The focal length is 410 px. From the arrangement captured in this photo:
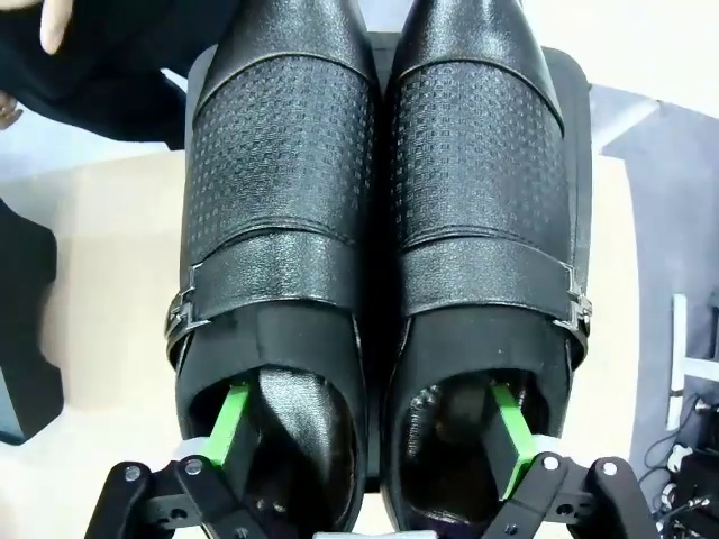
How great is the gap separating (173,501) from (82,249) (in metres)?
0.299

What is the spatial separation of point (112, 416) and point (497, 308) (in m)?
0.323

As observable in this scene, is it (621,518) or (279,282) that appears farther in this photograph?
(279,282)

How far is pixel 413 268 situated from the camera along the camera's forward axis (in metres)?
0.106

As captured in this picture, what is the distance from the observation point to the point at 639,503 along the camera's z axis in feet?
0.218

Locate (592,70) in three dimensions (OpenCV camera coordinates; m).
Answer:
(0.217, -0.194, 0.300)

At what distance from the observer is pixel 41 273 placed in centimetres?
27.2

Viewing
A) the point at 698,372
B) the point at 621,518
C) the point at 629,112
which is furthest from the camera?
the point at 698,372

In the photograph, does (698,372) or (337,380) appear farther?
(698,372)

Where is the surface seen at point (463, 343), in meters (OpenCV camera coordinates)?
(0.025, 0.016, 0.094)

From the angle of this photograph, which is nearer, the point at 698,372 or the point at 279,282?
the point at 279,282

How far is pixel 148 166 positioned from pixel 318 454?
0.946ft

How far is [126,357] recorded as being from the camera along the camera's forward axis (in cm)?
28.5

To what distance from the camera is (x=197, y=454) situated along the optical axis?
0.089 metres

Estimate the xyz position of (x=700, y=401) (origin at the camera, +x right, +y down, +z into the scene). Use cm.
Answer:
(119.0, 43.2, 101.1)

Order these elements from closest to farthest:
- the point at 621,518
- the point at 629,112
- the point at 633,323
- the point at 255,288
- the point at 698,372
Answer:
the point at 621,518
the point at 255,288
the point at 633,323
the point at 629,112
the point at 698,372

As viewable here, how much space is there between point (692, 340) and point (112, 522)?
153.2 centimetres

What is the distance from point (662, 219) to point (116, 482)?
1.451 metres

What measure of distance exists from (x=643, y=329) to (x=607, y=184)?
103.5 centimetres

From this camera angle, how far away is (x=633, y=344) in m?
0.280

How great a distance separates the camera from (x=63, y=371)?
286mm

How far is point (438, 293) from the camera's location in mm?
100

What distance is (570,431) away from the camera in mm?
272
